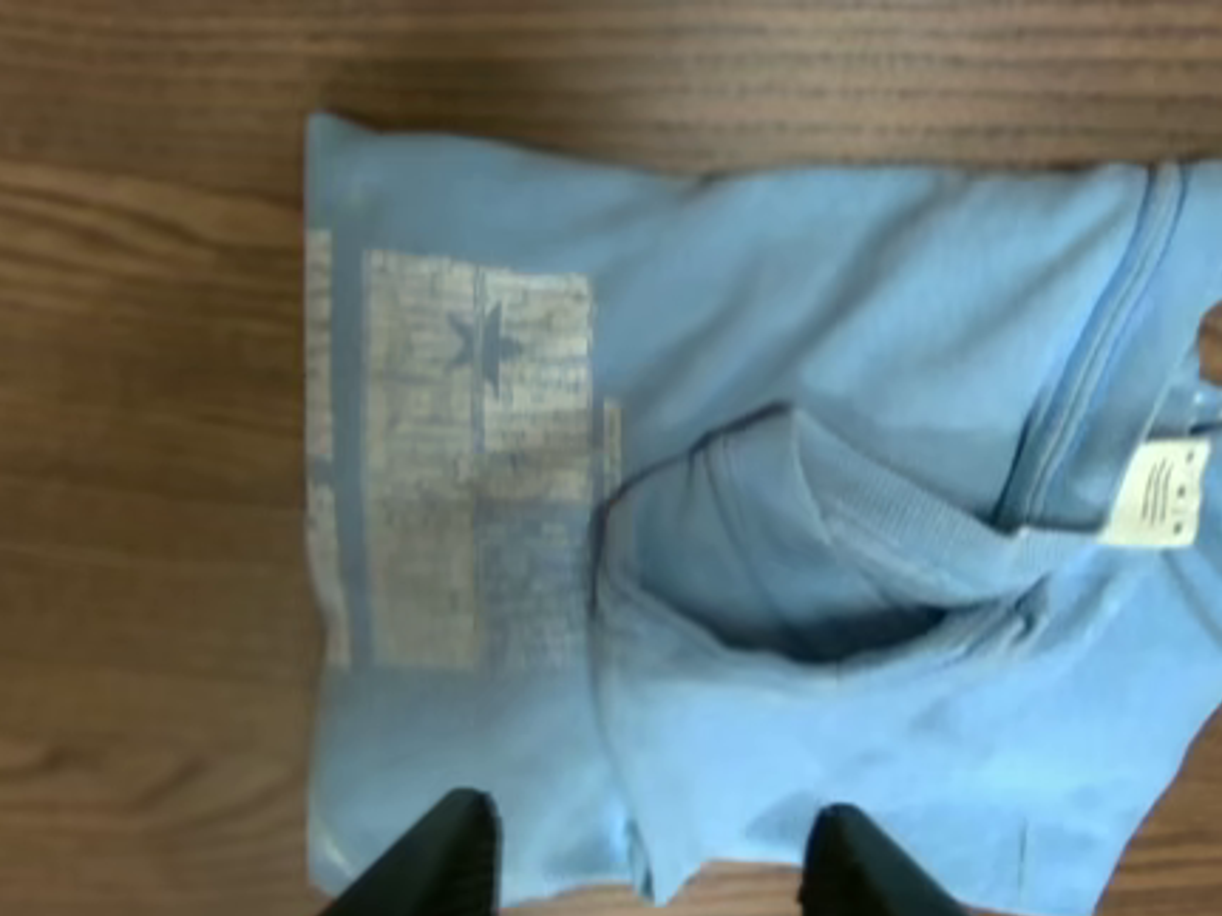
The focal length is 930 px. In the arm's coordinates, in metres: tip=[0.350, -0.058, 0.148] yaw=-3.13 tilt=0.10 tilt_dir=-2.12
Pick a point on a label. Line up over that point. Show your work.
Label: at (1161, 486)
Spot straight below the gripper: (624, 446)
Gap right in the image: about 0.126 m
Gap up in the image: about -0.005 m
Image right, in the arm's axes = (cos(yaw), sin(yaw)) = (cos(-3.13), sin(-3.13)) = (-1.000, -0.012)
Image up, in the arm's axes = (-sin(yaw), cos(yaw)) = (0.012, -1.000)
Move = gap right * image right + gap up * image up = 0.126 * (-1.000, -0.012) + (-0.005) * (0.012, -1.000) = (-0.126, 0.003) m
Target = tip + move = (0.350, -0.058) + (-0.126, 0.003) = (0.224, -0.055) m
Length of the move = sqrt((-0.126)^2 + 0.003^2) = 0.126 m
Lined up before the move (within 0.02 m)? 0.126 >= 0.02, so no
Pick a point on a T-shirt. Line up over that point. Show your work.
T-shirt: at (789, 472)
Spot straight below the gripper: (624, 446)
Gap right in the image: about 0.036 m
Gap up in the image: about 0.001 m
Image right, in the arm's axes = (cos(yaw), sin(yaw)) = (cos(-3.13), sin(-3.13)) = (-1.000, -0.012)
Image up, in the arm's axes = (-sin(yaw), cos(yaw)) = (0.012, -1.000)
Move = gap right * image right + gap up * image up = 0.036 * (-1.000, -0.012) + 0.001 * (0.012, -1.000) = (-0.036, -0.001) m
Target = tip + move = (0.350, -0.058) + (-0.036, -0.001) = (0.314, -0.059) m
Length of the move = sqrt((-0.036)^2 + (-0.001)^2) = 0.036 m
Lined up before the move (within 0.02 m)? 0.036 >= 0.02, so no
